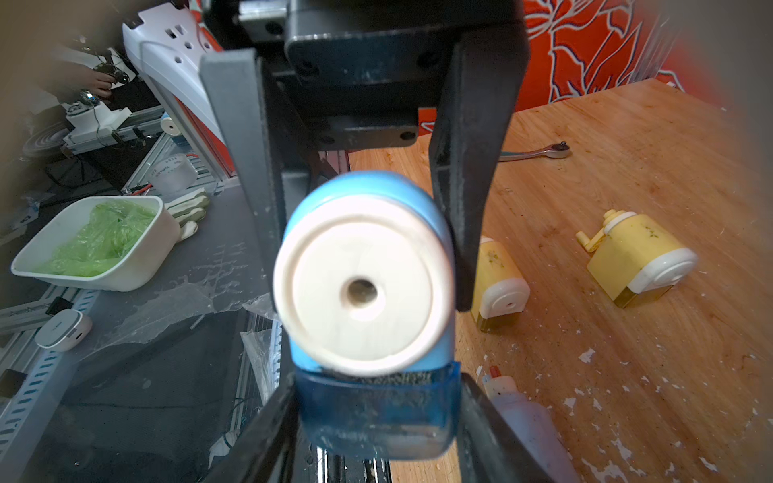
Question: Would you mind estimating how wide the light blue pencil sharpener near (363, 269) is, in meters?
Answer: I'd estimate 0.046 meters.

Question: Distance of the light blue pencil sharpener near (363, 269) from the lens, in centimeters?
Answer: Roughly 6.8 centimeters from the viewpoint.

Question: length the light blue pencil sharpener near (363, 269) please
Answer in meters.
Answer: Maybe 0.078 meters.

